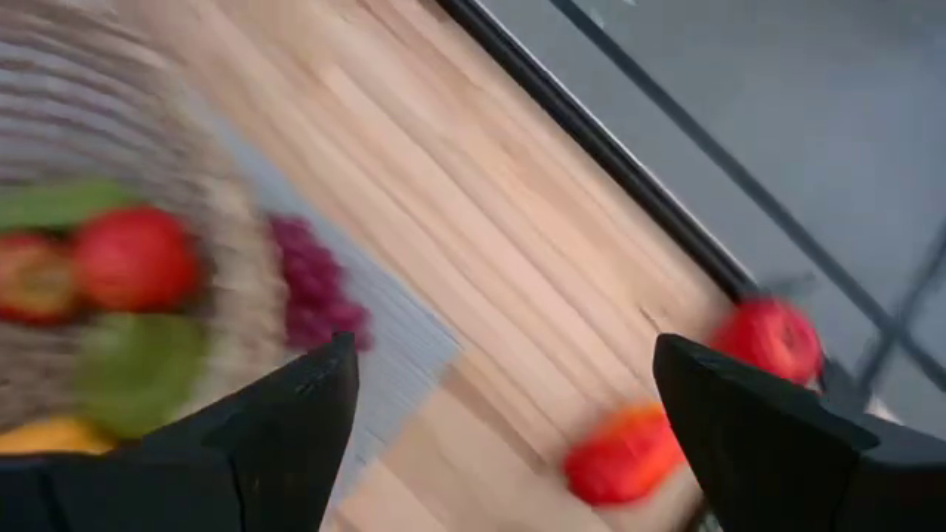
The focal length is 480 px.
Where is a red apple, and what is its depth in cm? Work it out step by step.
Pixel: (37, 282)
Edges: (39, 234), (39, 324)
Size in the image = 324 - 234 = 90 px
Physical size ≈ 6.2 cm
Depth = focal length × physical size / size in the image = 480 × 6.2 / 90 = 33.1 cm
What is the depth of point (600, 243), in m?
0.471
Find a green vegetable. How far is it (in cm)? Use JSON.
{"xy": [142, 348], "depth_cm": 31.5}
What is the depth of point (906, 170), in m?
1.814
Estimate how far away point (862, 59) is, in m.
1.951
